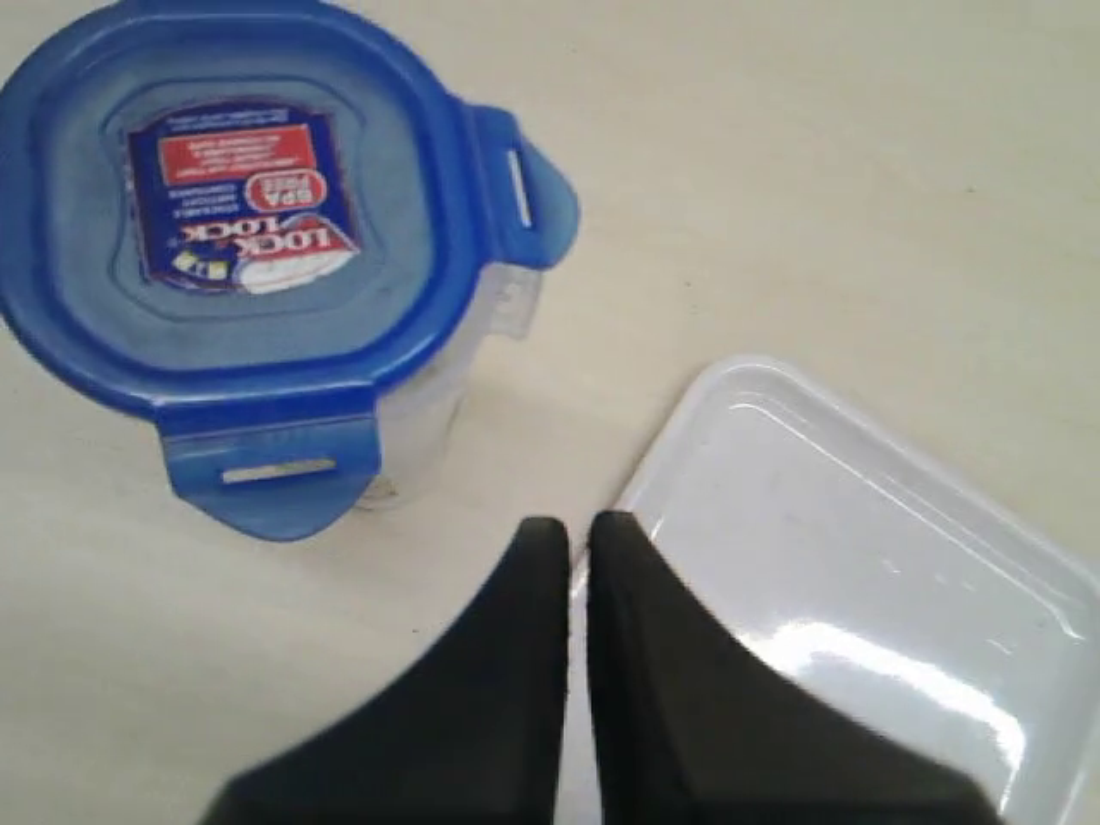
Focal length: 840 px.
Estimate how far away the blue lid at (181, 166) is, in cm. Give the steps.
Real size: about 8.5 cm
Opposite edges: (41, 48), (418, 366)
Apparent size = sqrt((418 - 41)^2 + (366 - 48)^2) = 493 px
Distance = focal length * real size / apparent size = 840 * 8.5 / 493 = 14.5 cm
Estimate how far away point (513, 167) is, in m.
0.16
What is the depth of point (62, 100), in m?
0.14
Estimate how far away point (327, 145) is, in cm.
15.1
